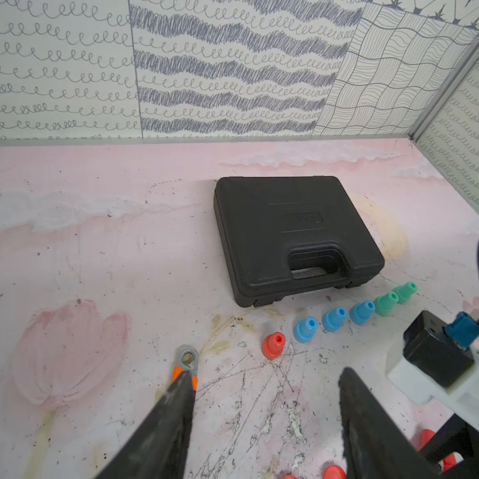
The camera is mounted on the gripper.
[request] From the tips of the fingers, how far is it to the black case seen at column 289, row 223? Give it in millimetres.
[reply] 311 mm
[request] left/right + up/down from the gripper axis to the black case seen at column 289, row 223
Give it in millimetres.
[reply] right: 33 mm and down: 80 mm
